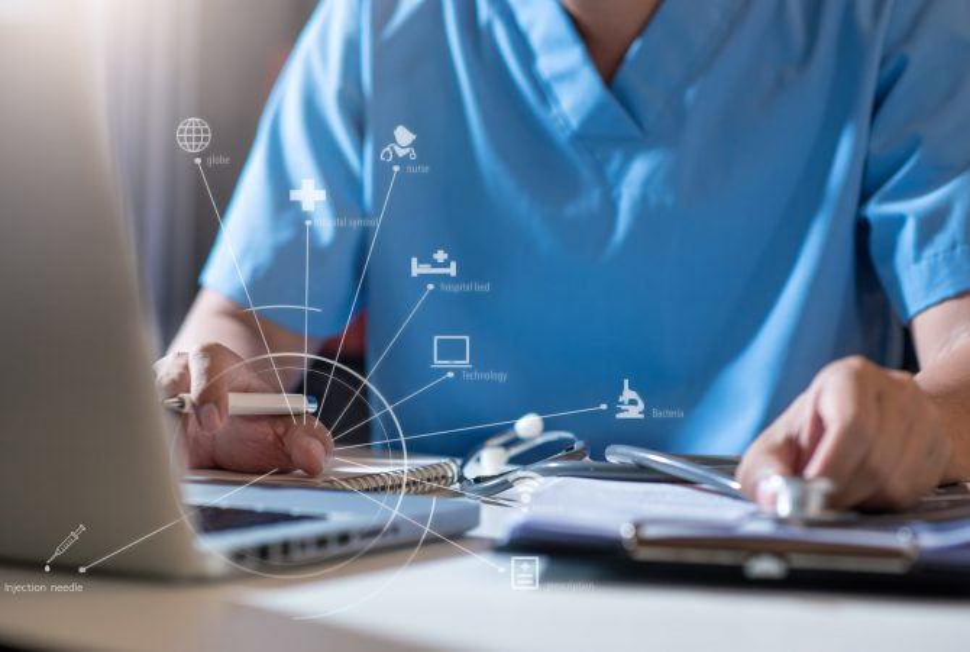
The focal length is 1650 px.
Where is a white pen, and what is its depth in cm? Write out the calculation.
Pixel: (251, 404)
Opposite edges: (162, 403), (316, 404)
Size in the image = √((316 - 162)² + (404 - 403)²) = 154 px
Physical size ≈ 11.4 cm
Depth = focal length × physical size / size in the image = 1650 × 11.4 / 154 = 122.1 cm
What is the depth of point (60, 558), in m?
1.03
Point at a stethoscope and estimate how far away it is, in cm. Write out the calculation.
Pixel: (627, 465)
Opposite edges: (471, 454), (853, 515)
Size in the image = √((853 - 471)² + (515 - 454)²) = 387 px
Physical size ≈ 28.9 cm
Depth = focal length × physical size / size in the image = 1650 × 28.9 / 387 = 123.2 cm
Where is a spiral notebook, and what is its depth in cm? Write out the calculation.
Pixel: (355, 474)
Opposite edges: (187, 477), (456, 471)
Size in the image = √((456 - 187)² + (477 - 471)²) = 269 px
Physical size ≈ 20.5 cm
Depth = focal length × physical size / size in the image = 1650 × 20.5 / 269 = 125.7 cm
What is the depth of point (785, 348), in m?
1.57
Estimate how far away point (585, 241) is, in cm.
155.7
